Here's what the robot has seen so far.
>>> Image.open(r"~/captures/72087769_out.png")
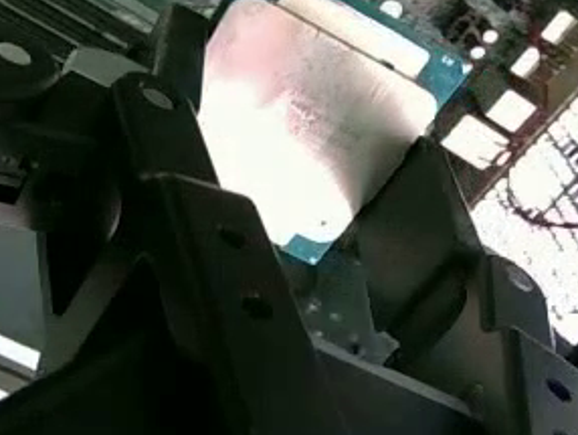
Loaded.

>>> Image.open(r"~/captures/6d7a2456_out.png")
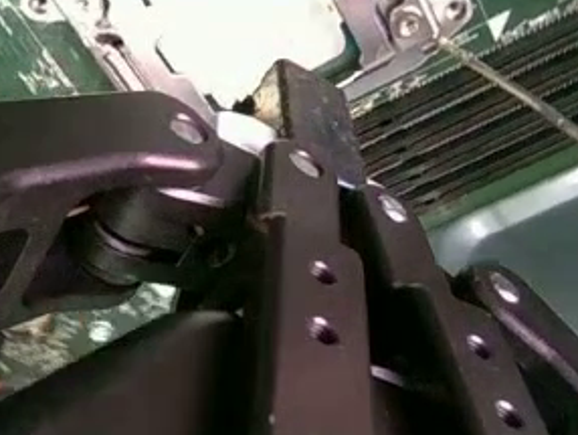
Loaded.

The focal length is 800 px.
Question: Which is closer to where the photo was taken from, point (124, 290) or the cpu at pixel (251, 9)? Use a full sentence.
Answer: Out of point (124, 290) and the cpu at pixel (251, 9), closest to the camera is point (124, 290).

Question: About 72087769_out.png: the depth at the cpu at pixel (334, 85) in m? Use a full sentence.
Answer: The z-distance from the camera to the cpu at pixel (334, 85) is 0.146 m.

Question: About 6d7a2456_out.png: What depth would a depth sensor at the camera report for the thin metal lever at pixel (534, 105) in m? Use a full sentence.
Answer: The estimated depth of the thin metal lever at pixel (534, 105) from the camera is 0.227 m.

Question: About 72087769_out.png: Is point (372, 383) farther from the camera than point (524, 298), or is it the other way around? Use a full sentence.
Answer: For point (372, 383) versus point (524, 298), the deeper object is point (524, 298).

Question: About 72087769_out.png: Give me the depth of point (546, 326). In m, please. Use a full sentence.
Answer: Measured from the camera, point (546, 326) is 0.119 m away.

